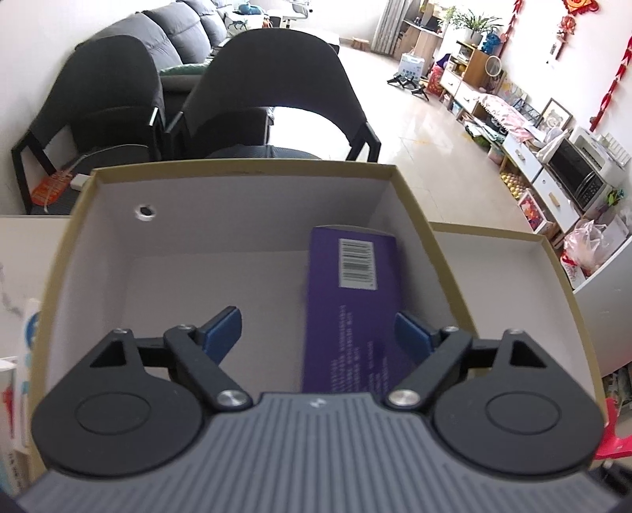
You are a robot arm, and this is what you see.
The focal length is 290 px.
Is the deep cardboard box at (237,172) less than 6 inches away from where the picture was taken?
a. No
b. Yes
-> a
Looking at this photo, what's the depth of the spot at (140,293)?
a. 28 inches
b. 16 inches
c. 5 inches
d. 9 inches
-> d
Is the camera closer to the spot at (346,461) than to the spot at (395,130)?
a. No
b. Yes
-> b
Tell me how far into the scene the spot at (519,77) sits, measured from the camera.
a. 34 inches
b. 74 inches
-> b
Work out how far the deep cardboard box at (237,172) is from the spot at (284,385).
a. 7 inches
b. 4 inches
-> a
